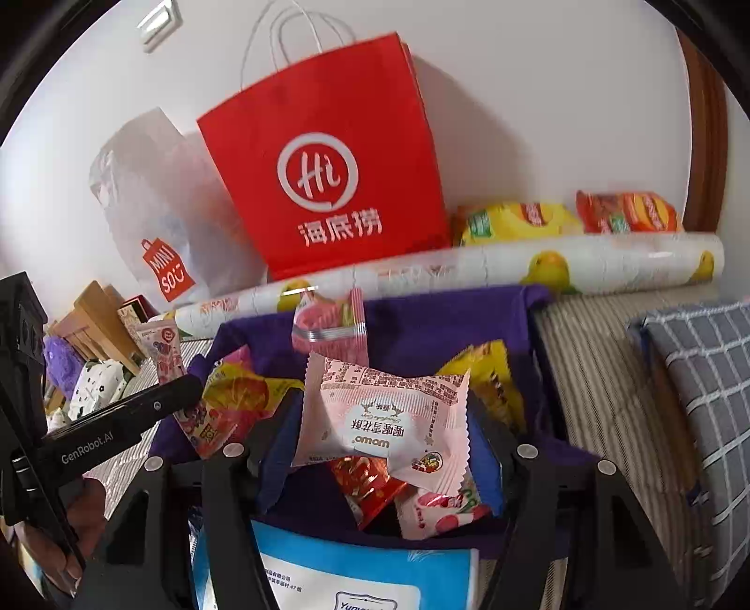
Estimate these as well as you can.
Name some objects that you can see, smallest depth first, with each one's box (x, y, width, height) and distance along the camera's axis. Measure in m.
- red candy packet: [329, 457, 78, 73]; 0.154 m
- yellow chip bag: [436, 340, 90, 94]; 0.159 m
- white patterned roll: [158, 233, 566, 106]; 0.217 m
- red paper bag: [198, 34, 252, 246]; 0.241 m
- white plastic bag: [90, 109, 174, 202]; 0.267 m
- purple fabric storage box: [150, 286, 439, 272]; 0.267 m
- yellow chip bag: [456, 202, 128, 43]; 0.296 m
- red paper bag: [142, 238, 53, 65]; 0.335 m

